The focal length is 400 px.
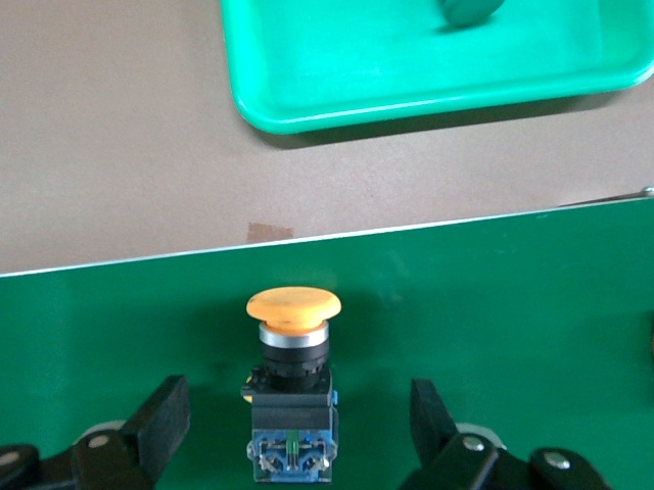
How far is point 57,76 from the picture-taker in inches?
10.03

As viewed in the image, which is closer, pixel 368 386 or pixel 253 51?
pixel 368 386

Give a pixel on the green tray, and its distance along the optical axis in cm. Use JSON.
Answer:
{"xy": [409, 61], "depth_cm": 25.1}

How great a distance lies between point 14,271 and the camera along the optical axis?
25.8 cm

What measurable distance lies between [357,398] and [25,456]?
12.6cm

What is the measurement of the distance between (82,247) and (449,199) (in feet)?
0.790

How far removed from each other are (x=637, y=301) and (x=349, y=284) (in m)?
0.135

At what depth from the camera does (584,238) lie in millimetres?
183

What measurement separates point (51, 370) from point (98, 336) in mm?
28

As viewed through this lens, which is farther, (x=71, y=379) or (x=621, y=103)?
(x=621, y=103)

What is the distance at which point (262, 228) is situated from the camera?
0.255m

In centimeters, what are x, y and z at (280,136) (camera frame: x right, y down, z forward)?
(-3.1, -7.1, 25.3)

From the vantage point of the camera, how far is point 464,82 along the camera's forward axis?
0.820ft

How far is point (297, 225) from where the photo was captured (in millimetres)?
255

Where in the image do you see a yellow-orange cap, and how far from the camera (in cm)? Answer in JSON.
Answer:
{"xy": [293, 306], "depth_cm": 15.4}

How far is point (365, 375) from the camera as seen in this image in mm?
185

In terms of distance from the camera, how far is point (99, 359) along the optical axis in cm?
18.7

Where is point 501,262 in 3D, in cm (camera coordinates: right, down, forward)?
(8.0, 0.7, 18.3)

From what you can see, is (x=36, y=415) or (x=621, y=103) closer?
(x=36, y=415)
